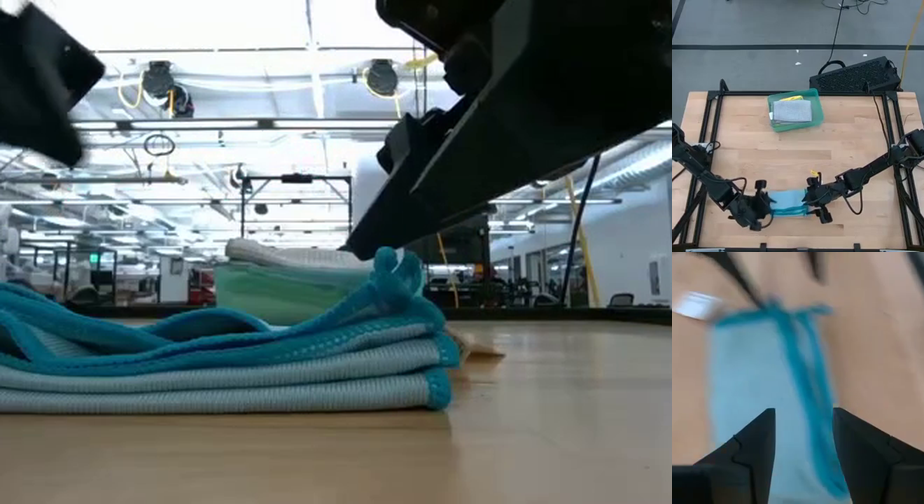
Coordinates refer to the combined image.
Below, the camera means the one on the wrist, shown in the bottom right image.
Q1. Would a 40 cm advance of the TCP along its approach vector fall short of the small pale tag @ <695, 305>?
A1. no

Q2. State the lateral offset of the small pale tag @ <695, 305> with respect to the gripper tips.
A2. It's 11.5 cm to the left.

